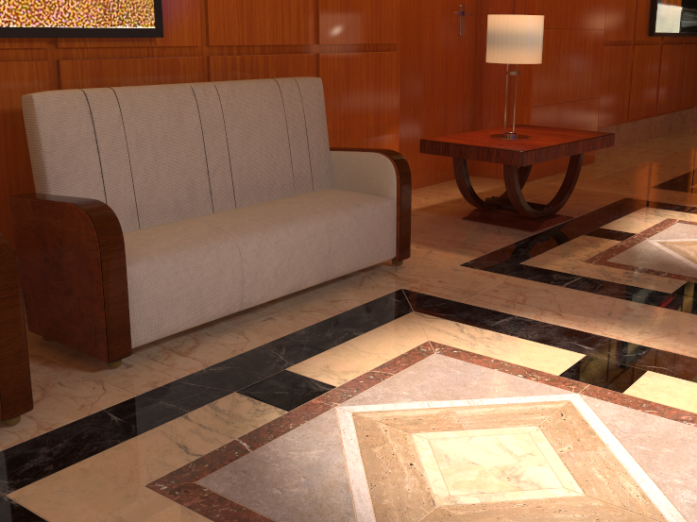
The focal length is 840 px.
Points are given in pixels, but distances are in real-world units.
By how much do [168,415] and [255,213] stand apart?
3.90 ft

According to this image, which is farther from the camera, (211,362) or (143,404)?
(211,362)

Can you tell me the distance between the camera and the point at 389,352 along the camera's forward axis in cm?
317

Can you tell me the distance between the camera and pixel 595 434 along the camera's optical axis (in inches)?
99.4

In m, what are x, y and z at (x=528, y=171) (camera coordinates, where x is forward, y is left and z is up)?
(5.61, -1.22, 0.61)

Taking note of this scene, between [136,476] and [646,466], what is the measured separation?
141 cm

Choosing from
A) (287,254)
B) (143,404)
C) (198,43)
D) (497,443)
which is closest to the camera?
(497,443)

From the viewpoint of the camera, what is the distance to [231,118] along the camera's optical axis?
12.5 feet

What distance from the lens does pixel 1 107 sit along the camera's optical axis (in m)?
3.33

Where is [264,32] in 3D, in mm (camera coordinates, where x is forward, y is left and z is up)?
(4313, 430, 1179)

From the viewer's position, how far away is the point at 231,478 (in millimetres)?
2316

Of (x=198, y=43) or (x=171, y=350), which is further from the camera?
(x=198, y=43)

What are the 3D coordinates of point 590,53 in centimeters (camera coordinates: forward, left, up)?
(709, -210, 180)

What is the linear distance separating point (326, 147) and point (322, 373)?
1647 mm

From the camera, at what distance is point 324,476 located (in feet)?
7.60

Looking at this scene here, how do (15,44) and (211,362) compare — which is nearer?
(211,362)

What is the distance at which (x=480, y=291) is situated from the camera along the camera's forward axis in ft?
12.7

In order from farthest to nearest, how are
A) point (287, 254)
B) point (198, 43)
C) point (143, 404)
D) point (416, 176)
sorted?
point (416, 176) > point (198, 43) > point (287, 254) > point (143, 404)

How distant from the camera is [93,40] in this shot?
3573mm

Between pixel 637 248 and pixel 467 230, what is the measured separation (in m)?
1.00

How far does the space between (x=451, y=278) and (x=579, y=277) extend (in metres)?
0.64

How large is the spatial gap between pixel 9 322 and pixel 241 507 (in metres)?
0.91

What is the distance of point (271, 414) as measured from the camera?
8.79 ft
